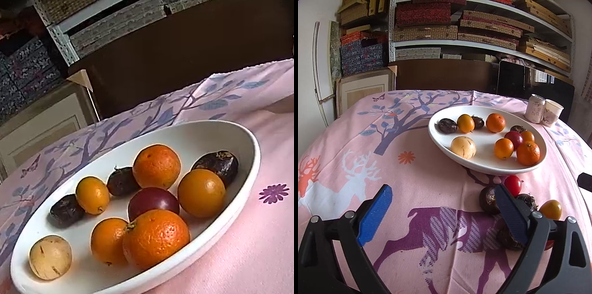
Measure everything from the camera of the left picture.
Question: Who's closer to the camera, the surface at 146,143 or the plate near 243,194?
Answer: plate near 243,194

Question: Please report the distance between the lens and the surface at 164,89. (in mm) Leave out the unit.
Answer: 1244

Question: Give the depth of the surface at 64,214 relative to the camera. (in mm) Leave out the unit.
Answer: 344

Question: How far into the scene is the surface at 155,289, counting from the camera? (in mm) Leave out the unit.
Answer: 219

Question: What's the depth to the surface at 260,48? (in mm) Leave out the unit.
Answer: 1075

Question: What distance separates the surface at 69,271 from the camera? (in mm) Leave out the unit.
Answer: 278

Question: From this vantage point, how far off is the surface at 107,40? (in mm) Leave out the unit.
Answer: 1289

